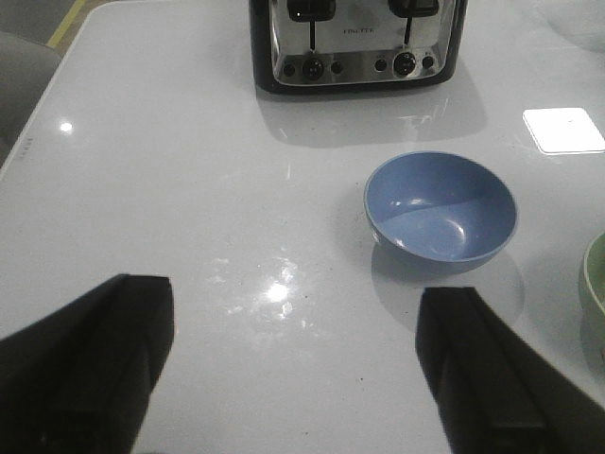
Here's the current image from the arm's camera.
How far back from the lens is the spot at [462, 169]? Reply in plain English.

Roughly 18.1 inches from the viewpoint.

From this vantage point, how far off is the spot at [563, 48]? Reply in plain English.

About 26.9 inches.

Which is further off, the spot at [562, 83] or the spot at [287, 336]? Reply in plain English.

The farther one is the spot at [562, 83].

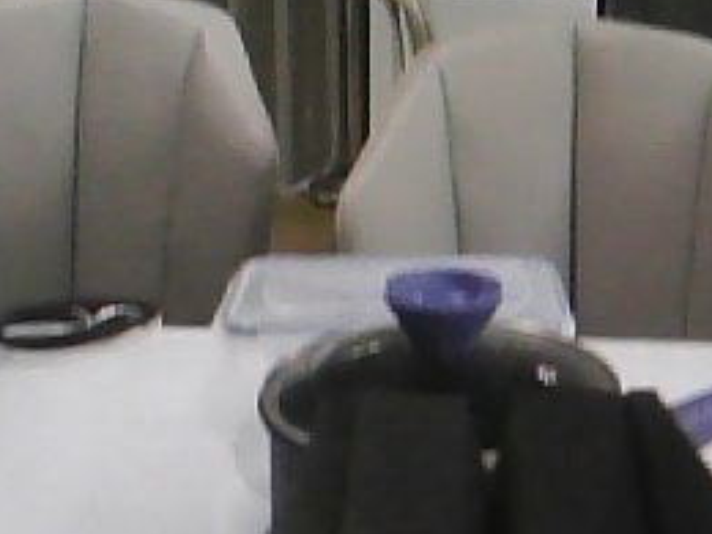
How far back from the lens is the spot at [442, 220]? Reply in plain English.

Roughly 53.1 inches from the viewpoint.

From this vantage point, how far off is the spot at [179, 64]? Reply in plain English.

About 61.8 inches.

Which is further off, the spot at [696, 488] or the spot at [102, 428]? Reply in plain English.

The farther one is the spot at [102, 428].

